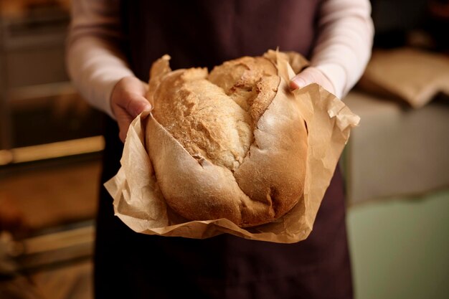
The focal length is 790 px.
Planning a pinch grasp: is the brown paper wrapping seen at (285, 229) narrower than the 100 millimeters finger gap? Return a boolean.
false
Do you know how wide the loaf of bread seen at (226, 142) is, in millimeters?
206
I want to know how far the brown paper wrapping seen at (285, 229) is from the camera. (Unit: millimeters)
1053
